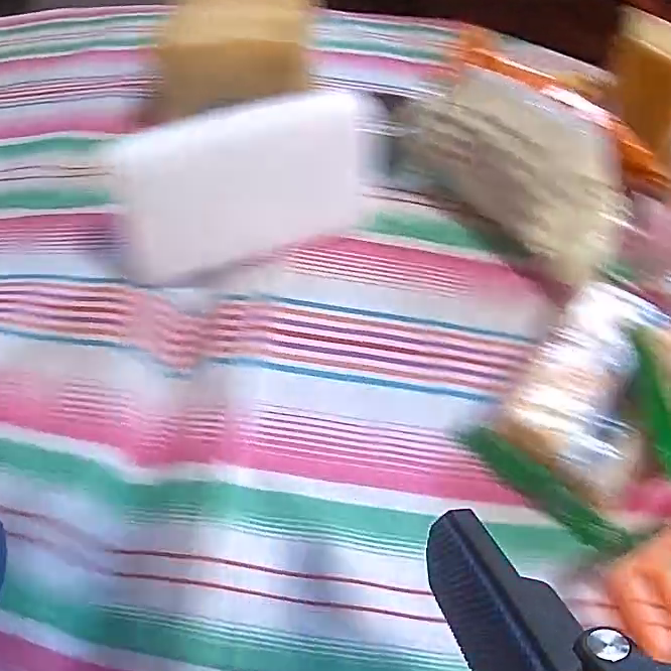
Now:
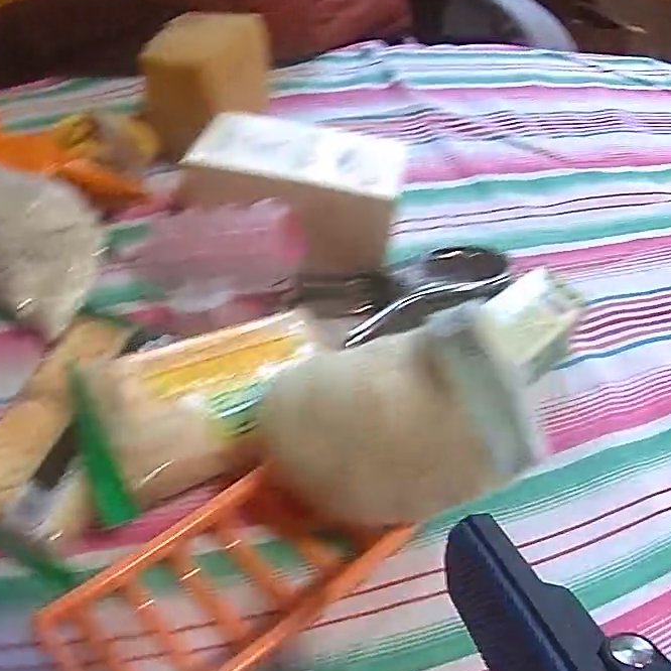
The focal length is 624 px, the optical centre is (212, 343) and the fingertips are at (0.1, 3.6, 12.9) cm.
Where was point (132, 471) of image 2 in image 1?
out of view
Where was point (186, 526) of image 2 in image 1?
out of view
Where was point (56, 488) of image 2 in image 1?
[610, 441]
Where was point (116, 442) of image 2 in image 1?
out of view
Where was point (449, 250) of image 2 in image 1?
out of view
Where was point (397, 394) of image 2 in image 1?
out of view
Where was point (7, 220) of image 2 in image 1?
[548, 150]
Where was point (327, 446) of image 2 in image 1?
out of view
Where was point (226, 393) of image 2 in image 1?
out of view
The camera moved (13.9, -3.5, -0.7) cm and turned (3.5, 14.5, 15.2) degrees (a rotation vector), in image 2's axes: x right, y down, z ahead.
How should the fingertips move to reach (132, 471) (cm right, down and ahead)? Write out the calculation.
Match in image 1: out of view, so can't triangulate
Depth by eye ~ 19.2 cm
Right of the camera = (x - centre x) * depth / focal length = (132 - 212) * 19.2 / 624 = -2.5 cm
Down from the camera = (y - centre y) * depth / focal length = (471 - 343) * 19.2 / 624 = 3.9 cm
Offset = (right, down, depth) - fingertips = (-2.5, 3.9, 19.2) - (0.1, 3.6, 12.9) = (-2.6, 0.3, 6.3) cm
Between the fingers? no
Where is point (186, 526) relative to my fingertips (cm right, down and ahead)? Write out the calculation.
Match in image 1: out of view, so can't triangulate
Depth by eye ~ 18.5 cm
Right of the camera ~ -0.8 cm
Down from the camera ~ 5.6 cm
Offset = (right, down, depth) - fingertips = (-0.8, 5.6, 18.5) - (0.1, 3.6, 12.9) = (-0.9, 2.0, 5.6) cm
Between the fingers? no
